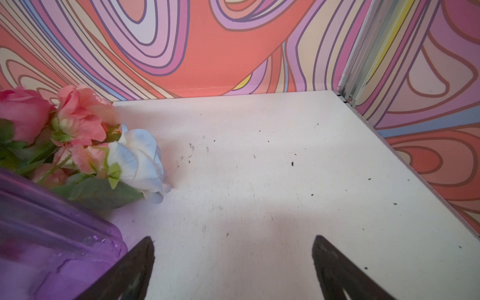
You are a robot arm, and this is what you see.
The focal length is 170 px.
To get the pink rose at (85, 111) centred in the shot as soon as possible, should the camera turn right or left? left
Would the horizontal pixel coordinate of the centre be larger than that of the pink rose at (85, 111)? yes
